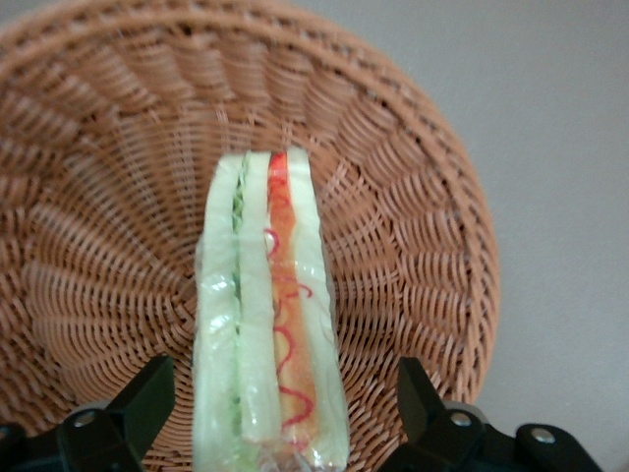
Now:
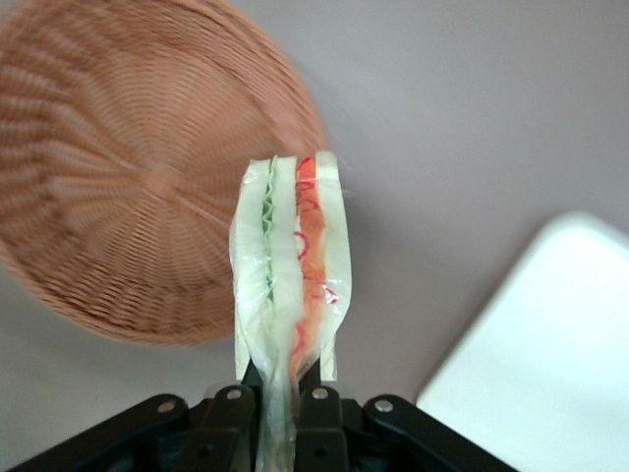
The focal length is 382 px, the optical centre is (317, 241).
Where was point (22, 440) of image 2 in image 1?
out of view
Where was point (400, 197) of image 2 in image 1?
[528, 372]
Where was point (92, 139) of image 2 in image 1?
[118, 221]
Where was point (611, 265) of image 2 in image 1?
out of view
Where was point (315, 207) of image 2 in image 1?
moved
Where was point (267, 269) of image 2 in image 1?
moved
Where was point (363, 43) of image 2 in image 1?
[536, 175]
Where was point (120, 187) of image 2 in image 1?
[143, 300]
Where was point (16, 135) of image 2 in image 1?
out of view
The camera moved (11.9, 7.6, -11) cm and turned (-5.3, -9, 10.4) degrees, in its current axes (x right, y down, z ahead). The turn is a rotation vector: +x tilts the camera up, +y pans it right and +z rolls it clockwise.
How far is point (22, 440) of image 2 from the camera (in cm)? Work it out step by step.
Same point in image 1: out of view, so can't triangulate
Estimated depth ≈ 43.8 cm
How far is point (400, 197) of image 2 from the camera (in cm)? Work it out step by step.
Same point in image 1: (528, 372)
Lens distortion: small
With the camera's turn undone = (528, 372) rotated by (5.3, 9, -10.4) degrees = (628, 297)
Disparity in x = 628 − 400 = 228 px
Pixels from centre = 628 − 317 = 311 px
Depth = (focal length × move right − pixels from centre × move ahead) ÷ disparity = (382 × 11.9 − 311 × (-11)) ÷ 228 = (4545.8 − (-3421)) ÷ 228 = 7966.8 ÷ 228 = 34.9 cm
